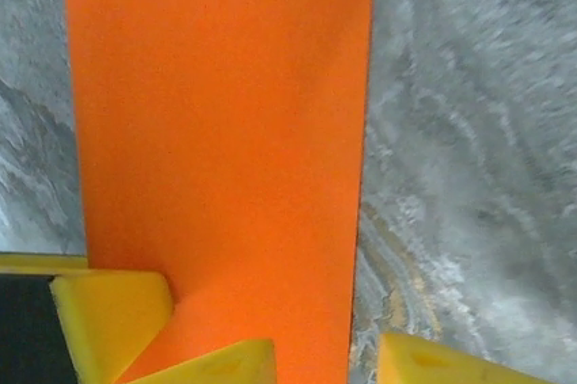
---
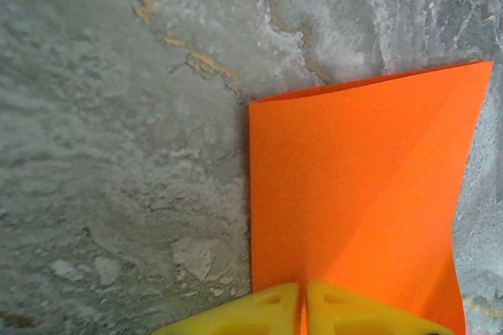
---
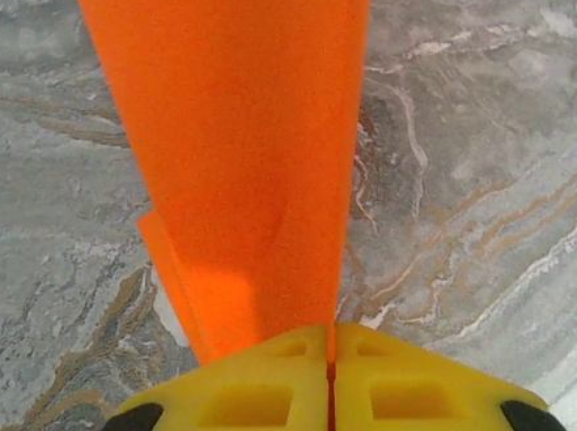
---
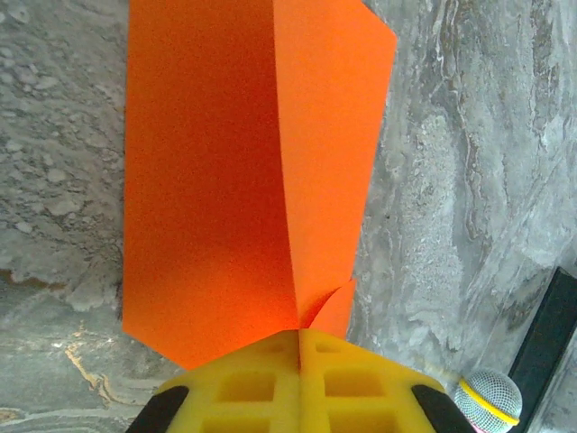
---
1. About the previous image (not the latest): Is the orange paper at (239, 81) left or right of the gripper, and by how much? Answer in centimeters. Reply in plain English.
Seen from the wrist camera, the orange paper at (239, 81) is offset from the fingertips by 2.1 cm to the left.
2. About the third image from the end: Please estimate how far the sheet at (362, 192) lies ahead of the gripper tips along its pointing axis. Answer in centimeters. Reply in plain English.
In the gripper's forward direction, the gap from the tips to the sheet at (362, 192) measures 1.4 cm.
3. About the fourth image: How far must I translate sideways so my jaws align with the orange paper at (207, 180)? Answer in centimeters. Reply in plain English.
The side-to-side move that centers the gripper on the orange paper at (207, 180) is 2.3 cm to the left.
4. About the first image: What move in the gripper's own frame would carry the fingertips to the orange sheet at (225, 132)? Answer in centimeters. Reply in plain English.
Reaching the orange sheet at (225, 132) means the fingers travel 2.7 cm to the left, 1.7 cm up and 6.4 cm forward.
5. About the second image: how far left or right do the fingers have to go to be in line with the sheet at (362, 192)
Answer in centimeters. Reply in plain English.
The lateral move that lines the hand up with the sheet at (362, 192) is 1.7 cm to the right.
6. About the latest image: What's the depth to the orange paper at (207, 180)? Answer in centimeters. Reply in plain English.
Measured from the camera, the orange paper at (207, 180) is 8.9 cm away.
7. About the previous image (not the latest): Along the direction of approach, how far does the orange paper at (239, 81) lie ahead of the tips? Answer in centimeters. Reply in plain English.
Along the gripper's pointing direction, the orange paper at (239, 81) lies ahead of the fingertips by 4.7 cm.
